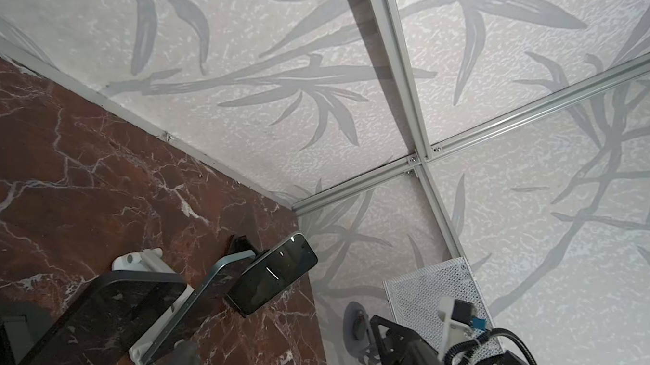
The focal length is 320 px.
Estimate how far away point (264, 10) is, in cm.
42.5
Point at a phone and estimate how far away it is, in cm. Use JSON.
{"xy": [279, 268], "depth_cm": 51.7}
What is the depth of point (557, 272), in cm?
68.2
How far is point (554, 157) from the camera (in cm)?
74.7
